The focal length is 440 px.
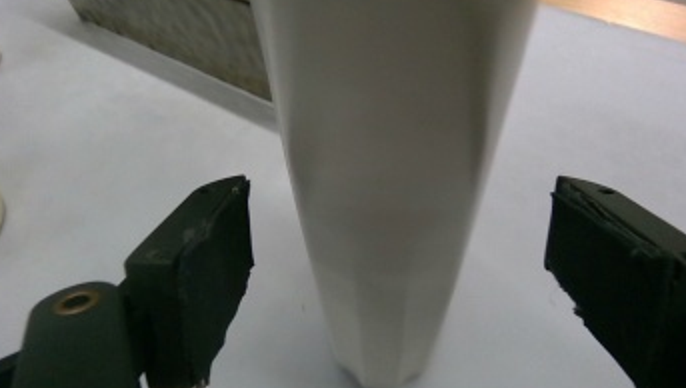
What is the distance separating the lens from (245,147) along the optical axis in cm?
27.4

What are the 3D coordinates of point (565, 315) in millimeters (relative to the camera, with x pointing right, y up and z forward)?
(105, -57, 203)

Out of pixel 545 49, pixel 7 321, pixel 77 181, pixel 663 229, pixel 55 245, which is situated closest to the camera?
pixel 663 229

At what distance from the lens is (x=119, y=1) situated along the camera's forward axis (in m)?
0.306

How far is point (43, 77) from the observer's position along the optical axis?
0.328 metres

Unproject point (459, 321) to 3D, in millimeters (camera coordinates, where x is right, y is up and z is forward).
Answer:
(55, -60, 205)

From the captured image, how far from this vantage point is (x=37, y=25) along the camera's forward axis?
1.207 ft

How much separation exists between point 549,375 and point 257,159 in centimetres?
19.2

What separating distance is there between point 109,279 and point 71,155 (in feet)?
0.327

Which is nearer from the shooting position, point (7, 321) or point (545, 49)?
point (7, 321)

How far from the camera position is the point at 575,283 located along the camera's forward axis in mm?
87

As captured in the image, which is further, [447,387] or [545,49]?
[545,49]

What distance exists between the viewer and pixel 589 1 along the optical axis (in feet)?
1.187

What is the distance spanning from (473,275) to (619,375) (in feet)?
0.243

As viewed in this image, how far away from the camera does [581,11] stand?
35.4cm

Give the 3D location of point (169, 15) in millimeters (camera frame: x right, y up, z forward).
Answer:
(-112, 116, 281)

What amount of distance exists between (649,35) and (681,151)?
11.8cm

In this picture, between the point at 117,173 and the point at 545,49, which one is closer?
the point at 117,173

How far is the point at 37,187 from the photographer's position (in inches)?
10.56

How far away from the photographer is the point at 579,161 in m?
0.252

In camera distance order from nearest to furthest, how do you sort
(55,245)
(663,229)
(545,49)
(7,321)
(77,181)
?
1. (663,229)
2. (7,321)
3. (55,245)
4. (77,181)
5. (545,49)

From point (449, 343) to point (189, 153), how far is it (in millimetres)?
189

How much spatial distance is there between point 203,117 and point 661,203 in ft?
0.923
